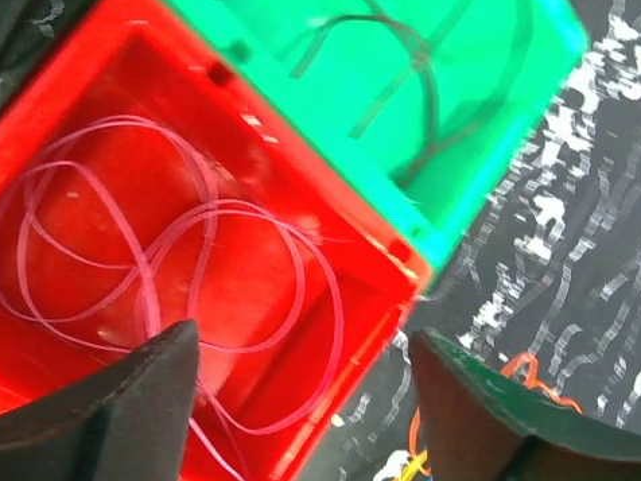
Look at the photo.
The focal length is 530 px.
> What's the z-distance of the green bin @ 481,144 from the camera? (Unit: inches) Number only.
10.5
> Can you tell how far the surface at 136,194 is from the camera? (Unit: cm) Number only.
22.2
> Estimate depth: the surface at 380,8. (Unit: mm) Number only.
264
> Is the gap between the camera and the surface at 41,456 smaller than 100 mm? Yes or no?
yes
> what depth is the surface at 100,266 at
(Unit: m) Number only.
0.218
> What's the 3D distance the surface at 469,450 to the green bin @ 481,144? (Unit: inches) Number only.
7.9
